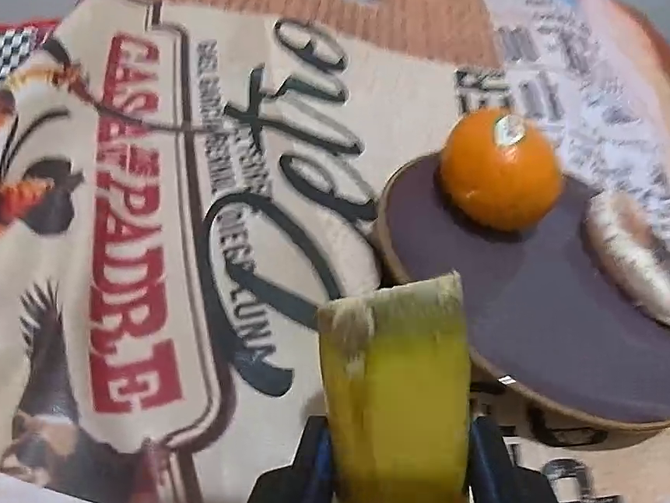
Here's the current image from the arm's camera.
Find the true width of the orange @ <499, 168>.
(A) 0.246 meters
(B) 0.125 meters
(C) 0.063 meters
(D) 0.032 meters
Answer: C
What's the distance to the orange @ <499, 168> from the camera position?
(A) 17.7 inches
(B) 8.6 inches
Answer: B
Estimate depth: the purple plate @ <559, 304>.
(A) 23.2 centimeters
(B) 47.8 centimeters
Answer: A
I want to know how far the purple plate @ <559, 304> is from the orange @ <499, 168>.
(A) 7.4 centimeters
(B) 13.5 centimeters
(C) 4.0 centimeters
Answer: A
